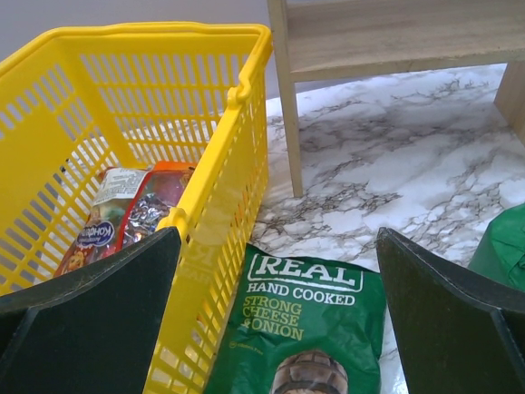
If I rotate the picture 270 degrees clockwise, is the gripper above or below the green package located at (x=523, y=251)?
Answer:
below
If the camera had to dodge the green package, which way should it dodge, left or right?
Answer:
left
